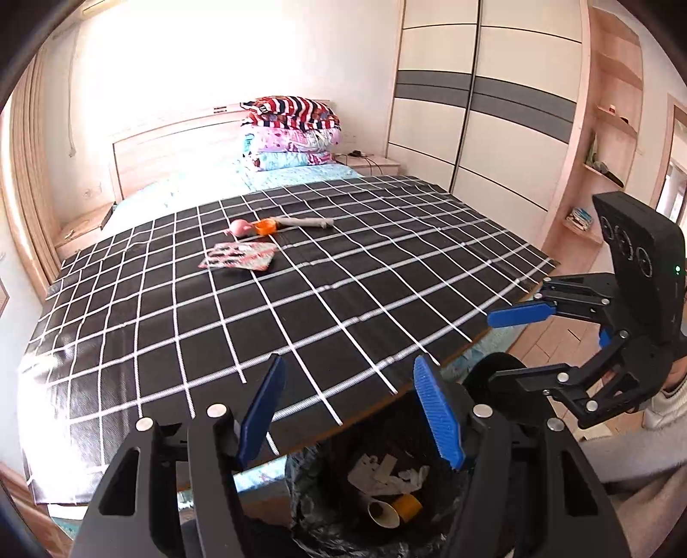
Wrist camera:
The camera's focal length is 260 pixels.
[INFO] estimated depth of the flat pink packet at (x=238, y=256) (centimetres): 29.3
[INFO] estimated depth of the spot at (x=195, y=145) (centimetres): 141.7
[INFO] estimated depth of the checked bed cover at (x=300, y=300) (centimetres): 25.2
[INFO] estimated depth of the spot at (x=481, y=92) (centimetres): 128.8
